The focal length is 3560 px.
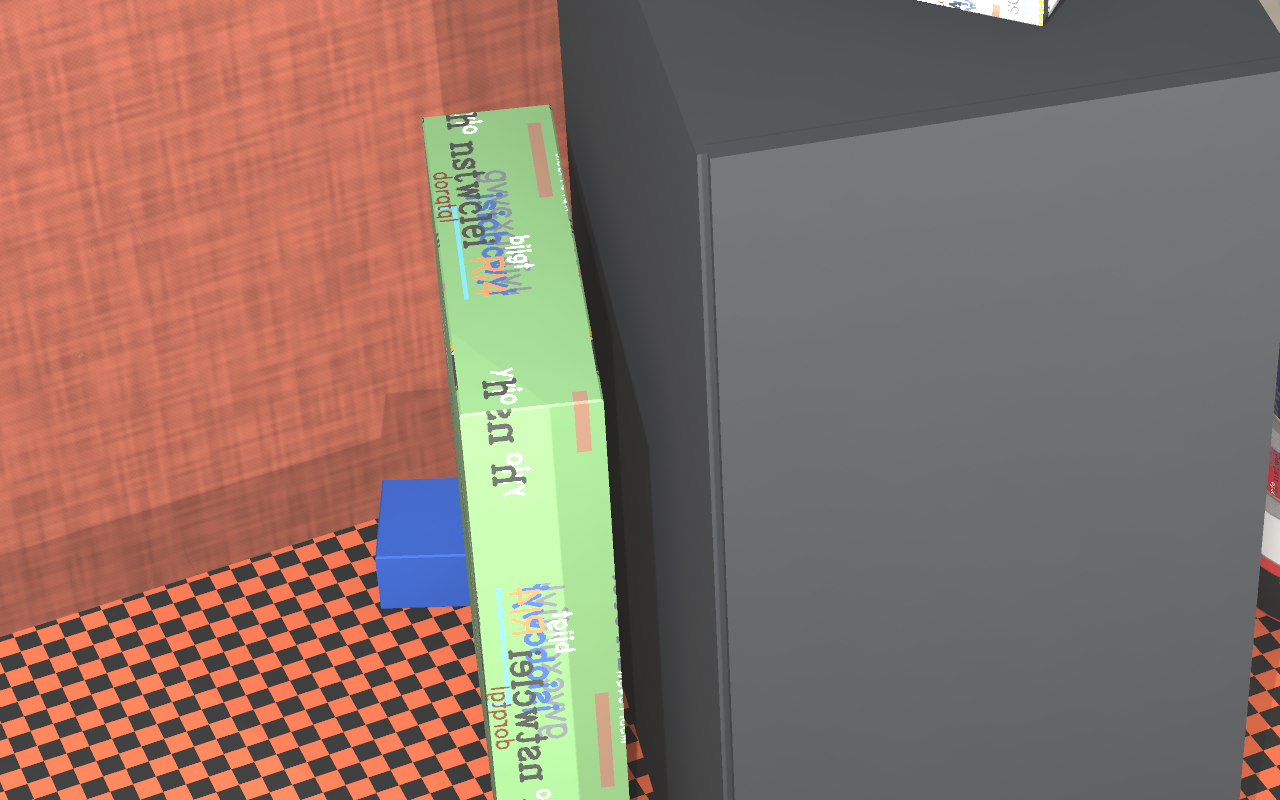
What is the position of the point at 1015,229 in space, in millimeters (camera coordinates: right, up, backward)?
(125, 57, -1186)

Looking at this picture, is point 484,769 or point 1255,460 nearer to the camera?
point 1255,460

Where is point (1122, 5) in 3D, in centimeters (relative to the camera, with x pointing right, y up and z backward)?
(16.3, 13.3, -120.2)

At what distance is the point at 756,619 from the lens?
1272mm

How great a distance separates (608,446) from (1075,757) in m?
0.268

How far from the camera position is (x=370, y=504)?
2034 millimetres

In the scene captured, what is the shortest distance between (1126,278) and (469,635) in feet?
1.685

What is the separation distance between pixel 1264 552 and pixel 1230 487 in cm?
32.4

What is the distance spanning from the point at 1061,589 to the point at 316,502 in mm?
797

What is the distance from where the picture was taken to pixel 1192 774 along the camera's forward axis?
1.368m

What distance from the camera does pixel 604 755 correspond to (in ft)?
4.652

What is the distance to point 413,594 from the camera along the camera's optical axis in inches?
64.79

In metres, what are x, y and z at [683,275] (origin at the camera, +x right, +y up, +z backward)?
(0.015, 0.043, -1.217)

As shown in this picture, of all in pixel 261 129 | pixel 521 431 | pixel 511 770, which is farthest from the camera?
pixel 261 129

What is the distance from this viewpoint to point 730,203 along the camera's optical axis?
1.155m

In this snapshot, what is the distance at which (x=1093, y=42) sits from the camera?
1.186m

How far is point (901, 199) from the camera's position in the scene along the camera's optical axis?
1.168 m

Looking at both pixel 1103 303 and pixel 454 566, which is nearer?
pixel 1103 303

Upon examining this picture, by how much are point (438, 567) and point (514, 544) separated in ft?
0.973

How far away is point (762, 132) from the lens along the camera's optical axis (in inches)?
45.42

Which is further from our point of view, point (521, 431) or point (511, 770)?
point (511, 770)

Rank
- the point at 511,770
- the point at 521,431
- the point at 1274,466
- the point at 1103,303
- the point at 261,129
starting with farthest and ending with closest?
the point at 261,129, the point at 1274,466, the point at 511,770, the point at 521,431, the point at 1103,303

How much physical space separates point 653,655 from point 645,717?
7.1 centimetres
